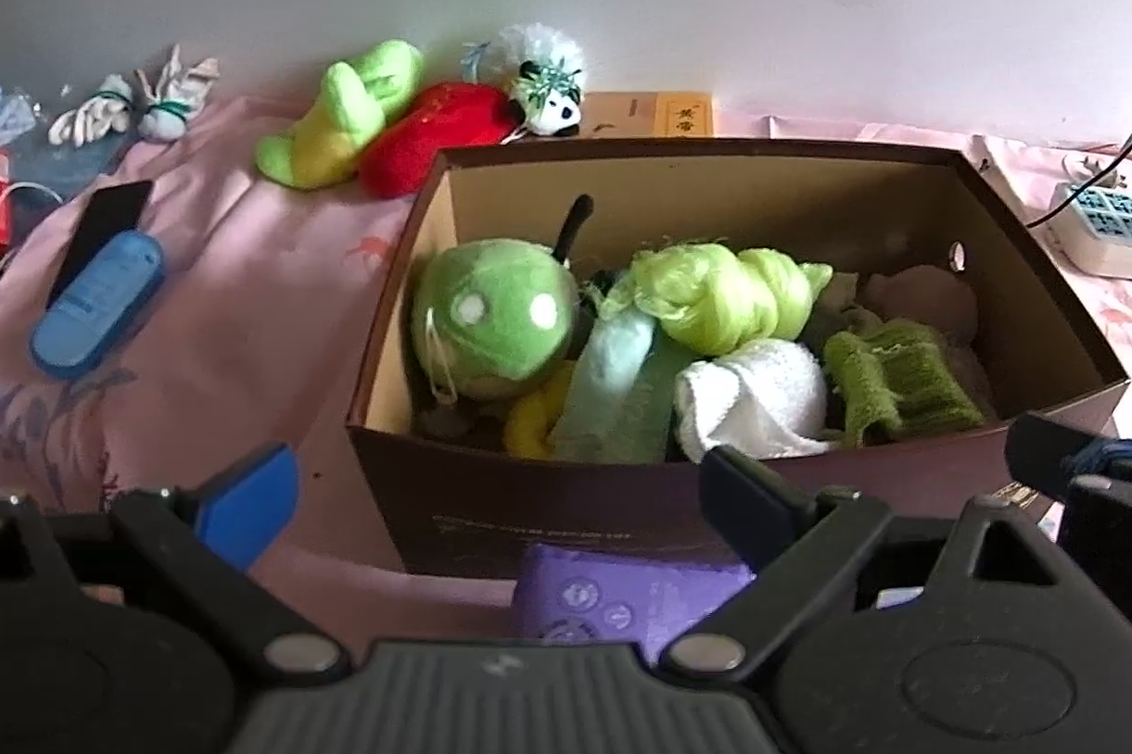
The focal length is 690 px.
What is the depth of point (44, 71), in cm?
80.4
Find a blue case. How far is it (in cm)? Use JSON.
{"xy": [122, 276], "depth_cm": 49.4}
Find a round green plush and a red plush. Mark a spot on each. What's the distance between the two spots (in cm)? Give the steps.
Round green plush: pixel (498, 301), depth ≈ 29.9 cm
Red plush: pixel (451, 113), depth ≈ 58.4 cm
Difference in the image plane ≈ 16.1 cm
Depth difference = 58.4 - 29.9 = 28.5 cm
Distance = √(difference in the image plane² + depth difference²) = √(16.1² + 28.5²) = 32.7 cm
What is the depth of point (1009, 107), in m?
0.566
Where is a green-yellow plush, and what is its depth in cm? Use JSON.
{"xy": [364, 96], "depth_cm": 57.4}
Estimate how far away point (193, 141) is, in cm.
70.8
